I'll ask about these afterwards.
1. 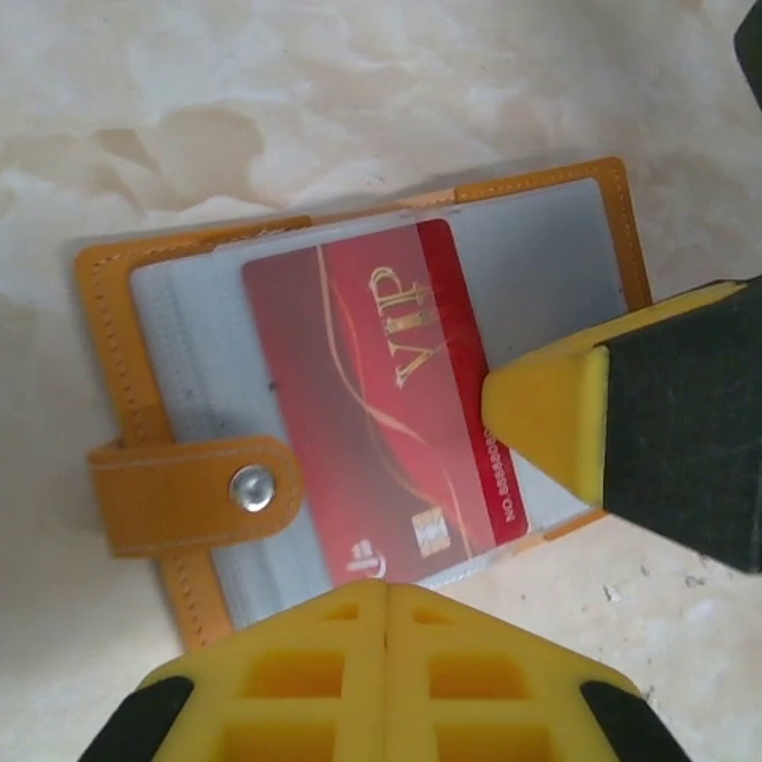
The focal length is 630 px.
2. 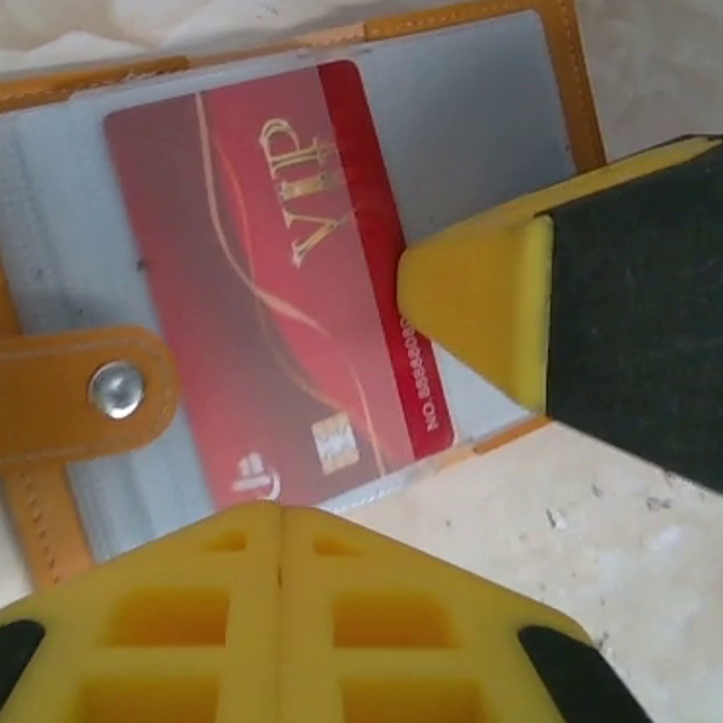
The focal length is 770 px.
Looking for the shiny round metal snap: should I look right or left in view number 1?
Left.
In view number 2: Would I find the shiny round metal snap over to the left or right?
Left.
